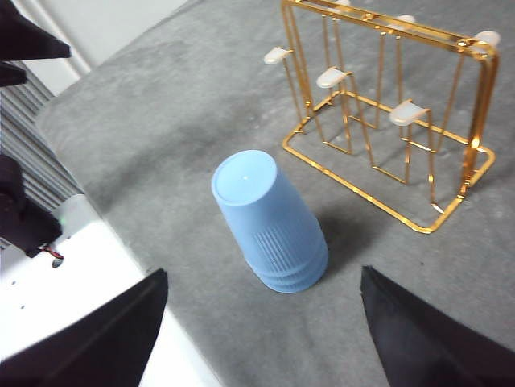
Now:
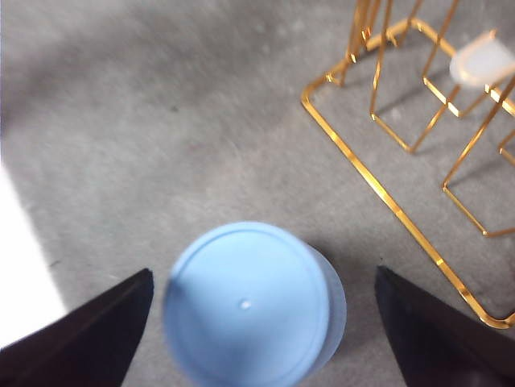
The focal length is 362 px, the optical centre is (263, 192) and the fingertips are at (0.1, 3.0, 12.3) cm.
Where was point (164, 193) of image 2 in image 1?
[210, 215]
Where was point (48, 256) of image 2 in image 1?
[145, 266]
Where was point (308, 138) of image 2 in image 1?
[290, 164]
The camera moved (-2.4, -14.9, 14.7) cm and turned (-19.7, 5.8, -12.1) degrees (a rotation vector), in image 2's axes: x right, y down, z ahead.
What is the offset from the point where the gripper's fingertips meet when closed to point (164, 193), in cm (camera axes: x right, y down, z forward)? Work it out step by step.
Same point in image 1: (210, 215)
Lens distortion: small
Corrected for the turn = (210, 215) rotated by (19.7, -5.8, 12.1) degrees = (178, 71)
Shift in y = 71 - 193 = -122 px
Pixels from centre = 71 - 192 = -121 px
Depth = (focal length * move down - pixels from centre * move ahead) / shift = (362 * (-14.9) - (-121) * 14.7) / (-122) = (-5393.8 - (-1778.7)) / (-122) = -3615.1 / (-122) = 29.6 cm
Right of the camera = (x - centre x) * depth / focal length = (164 - 263) * 29.6 / 362 = -8.1 cm
Down from the camera = (y - centre y) * depth / focal length = (193 - 192) * 29.6 / 362 = 0.1 cm
From the fingertips = (right, down, depth) - fingertips = (-8.1, 0.1, 29.6) - (0.1, 3.0, 12.3) = (-8.2, -2.9, 17.3) cm
Between the fingers? no
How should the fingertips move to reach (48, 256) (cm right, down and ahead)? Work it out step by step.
Same point in image 1: (145, 266)
Lens distortion: small
Corrected for the turn = (145, 266) rotated by (19.7, -5.8, 12.1) degrees = (103, 110)
Shift in y = 110 - 256 = -146 px
Pixels from centre = 110 - 192 = -82 px
Depth = (focal length * move down - pixels from centre * move ahead) / shift = (362 * (-14.9) - (-82) * 14.7) / (-146) = (-5393.8 - (-1205.4)) / (-146) = -4188.4 / (-146) = 28.7 cm
Right of the camera = (x - centre x) * depth / focal length = (48 - 263) * 28.7 / 362 = -17.0 cm
Down from the camera = (y - centre y) * depth / focal length = (256 - 192) * 28.7 / 362 = 5.1 cm
From the fingertips = (right, down, depth) - fingertips = (-17.0, 5.1, 28.7) - (0.1, 3.0, 12.3) = (-17.1, 2.1, 16.4) cm
Between the fingers? no
